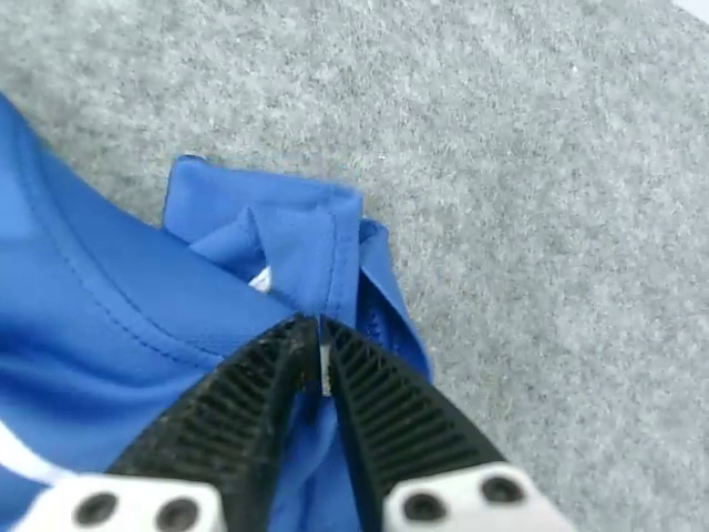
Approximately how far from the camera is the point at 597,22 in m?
0.213

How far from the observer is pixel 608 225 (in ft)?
0.668

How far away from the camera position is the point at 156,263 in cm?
13.2

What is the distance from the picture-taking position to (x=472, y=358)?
0.579ft

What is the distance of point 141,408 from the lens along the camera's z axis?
0.127 metres

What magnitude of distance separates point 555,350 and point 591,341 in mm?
17

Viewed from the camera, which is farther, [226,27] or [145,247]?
[226,27]

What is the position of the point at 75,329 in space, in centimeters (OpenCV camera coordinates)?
(-6.7, 1.7, 12.5)

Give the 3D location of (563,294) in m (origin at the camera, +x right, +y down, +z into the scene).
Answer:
(0.082, 0.013, 0.192)

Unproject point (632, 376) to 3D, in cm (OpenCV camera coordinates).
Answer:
(11.1, 4.6, 19.8)

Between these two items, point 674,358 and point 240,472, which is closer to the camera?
point 240,472

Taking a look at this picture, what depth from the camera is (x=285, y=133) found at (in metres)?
0.167

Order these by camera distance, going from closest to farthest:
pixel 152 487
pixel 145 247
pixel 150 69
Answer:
pixel 152 487, pixel 145 247, pixel 150 69

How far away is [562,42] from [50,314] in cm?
20.6

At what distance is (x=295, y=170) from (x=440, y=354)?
0.261ft

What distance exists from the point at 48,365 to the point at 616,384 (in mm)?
192

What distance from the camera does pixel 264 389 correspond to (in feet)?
0.341

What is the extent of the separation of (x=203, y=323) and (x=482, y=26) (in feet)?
0.504

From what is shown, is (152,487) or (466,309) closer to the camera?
(152,487)

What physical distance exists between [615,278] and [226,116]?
16.0 centimetres

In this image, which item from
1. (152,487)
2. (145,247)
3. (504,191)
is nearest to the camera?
(152,487)

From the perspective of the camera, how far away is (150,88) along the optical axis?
15.8 centimetres

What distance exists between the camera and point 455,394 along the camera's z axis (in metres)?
0.173
